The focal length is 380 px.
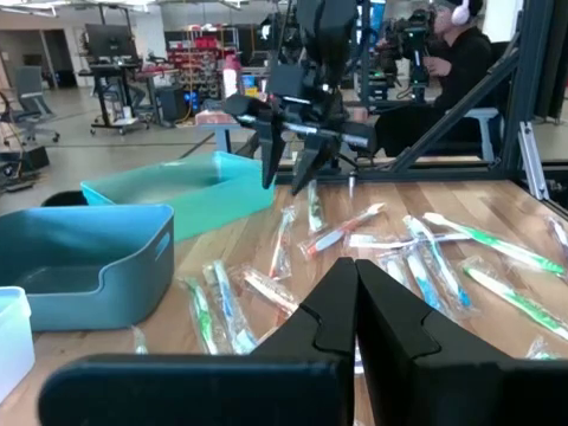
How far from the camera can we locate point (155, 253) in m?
0.396

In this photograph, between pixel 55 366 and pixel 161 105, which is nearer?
pixel 55 366

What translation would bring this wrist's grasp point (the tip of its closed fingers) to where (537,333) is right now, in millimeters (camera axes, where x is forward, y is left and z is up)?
(218, -211, -89)

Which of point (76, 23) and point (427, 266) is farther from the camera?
point (76, 23)

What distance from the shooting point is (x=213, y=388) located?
0.117 feet

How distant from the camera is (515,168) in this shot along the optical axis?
2.302 feet

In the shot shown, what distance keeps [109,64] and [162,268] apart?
16.938 ft

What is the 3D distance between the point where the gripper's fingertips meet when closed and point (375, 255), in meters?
0.384

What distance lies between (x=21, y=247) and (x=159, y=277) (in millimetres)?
195

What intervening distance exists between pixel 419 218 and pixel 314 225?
162mm

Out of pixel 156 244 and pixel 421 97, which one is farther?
pixel 421 97

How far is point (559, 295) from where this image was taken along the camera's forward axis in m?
0.373

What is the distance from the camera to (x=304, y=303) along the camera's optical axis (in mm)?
77

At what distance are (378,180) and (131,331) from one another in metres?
0.529

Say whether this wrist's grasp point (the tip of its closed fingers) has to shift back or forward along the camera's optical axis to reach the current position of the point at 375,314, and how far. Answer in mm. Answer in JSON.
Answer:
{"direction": "back", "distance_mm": 31}

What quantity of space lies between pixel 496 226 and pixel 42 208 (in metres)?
0.599

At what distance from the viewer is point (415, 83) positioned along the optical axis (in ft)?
5.861

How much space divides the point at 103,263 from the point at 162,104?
4.967 metres

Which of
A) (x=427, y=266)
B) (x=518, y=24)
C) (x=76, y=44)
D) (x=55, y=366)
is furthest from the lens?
(x=76, y=44)

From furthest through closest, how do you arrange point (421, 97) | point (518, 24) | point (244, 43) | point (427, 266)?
1. point (244, 43)
2. point (421, 97)
3. point (518, 24)
4. point (427, 266)

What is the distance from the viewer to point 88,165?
425.8cm

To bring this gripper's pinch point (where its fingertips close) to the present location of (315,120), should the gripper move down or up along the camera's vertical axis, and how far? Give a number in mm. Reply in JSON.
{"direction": "up", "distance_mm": 128}

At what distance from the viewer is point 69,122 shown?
5285 mm

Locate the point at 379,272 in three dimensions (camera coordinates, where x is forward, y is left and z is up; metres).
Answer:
(0.094, -0.024, -0.015)

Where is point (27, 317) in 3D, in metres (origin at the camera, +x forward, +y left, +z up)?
(0.339, 0.214, -0.088)

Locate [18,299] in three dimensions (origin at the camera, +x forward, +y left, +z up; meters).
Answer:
(0.328, 0.214, -0.071)

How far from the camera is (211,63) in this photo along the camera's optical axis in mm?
4849
